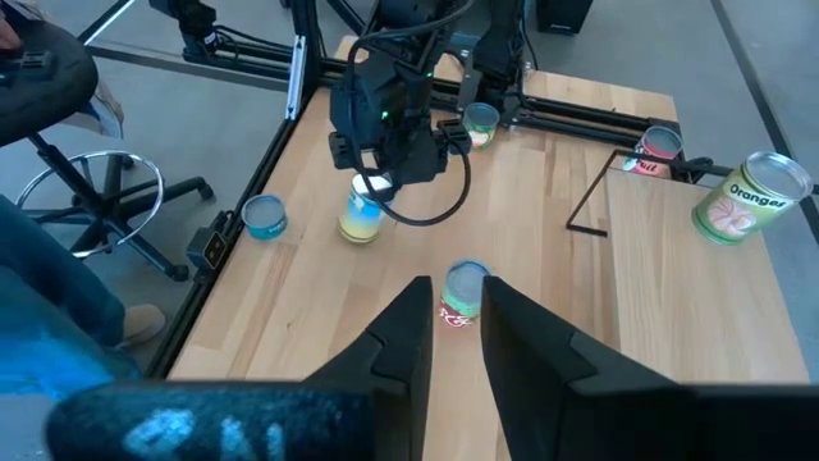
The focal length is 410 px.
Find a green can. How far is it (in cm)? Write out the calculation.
Position in the image: (765, 186)
Opposite edges: (732, 172), (767, 222)
Size in pixels = √((767 - 732)² + (222 - 172)²) = 61 px
Real size ≈ 6.9 cm
Distance = focal length · real size / size in pixels = 410 · 6.9 / 61 = 46.4 cm
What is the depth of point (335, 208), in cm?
68.8
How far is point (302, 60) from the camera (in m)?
0.770
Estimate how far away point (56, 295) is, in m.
0.992
